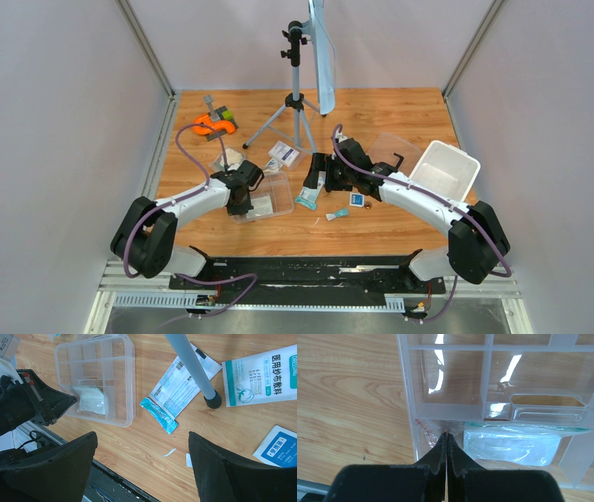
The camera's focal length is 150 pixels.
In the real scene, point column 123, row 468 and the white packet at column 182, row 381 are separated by twenty-two centimetres, point to point.
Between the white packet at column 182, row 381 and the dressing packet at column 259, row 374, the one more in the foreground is the dressing packet.
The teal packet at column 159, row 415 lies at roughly twenty-five centimetres from the camera.
